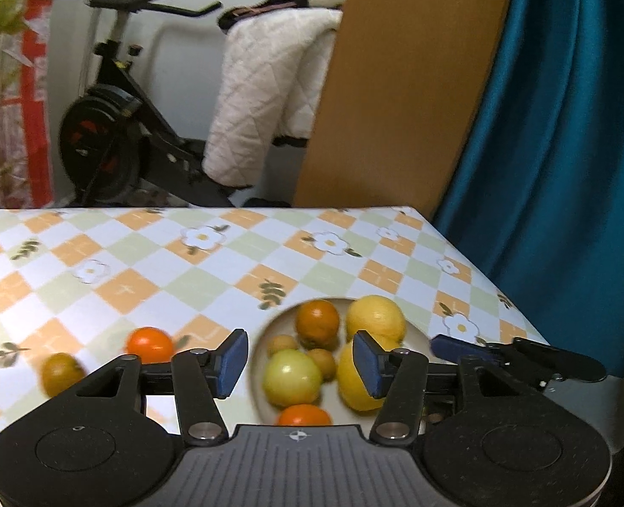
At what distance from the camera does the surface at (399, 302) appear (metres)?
about 0.395 m

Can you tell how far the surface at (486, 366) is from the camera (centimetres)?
about 8.5 cm

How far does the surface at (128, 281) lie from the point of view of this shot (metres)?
about 0.313 m

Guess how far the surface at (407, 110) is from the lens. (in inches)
about 22.7 in

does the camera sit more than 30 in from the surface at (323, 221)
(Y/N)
N

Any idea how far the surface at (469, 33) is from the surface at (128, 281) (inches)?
about 28.2 in

